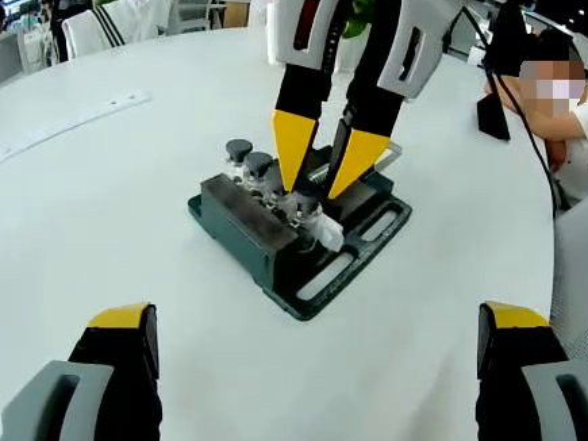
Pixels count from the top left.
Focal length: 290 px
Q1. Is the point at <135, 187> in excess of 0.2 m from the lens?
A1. yes

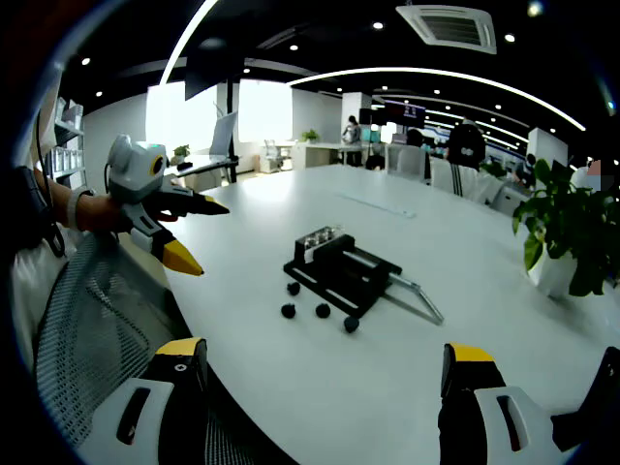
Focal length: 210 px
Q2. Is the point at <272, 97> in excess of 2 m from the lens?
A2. yes

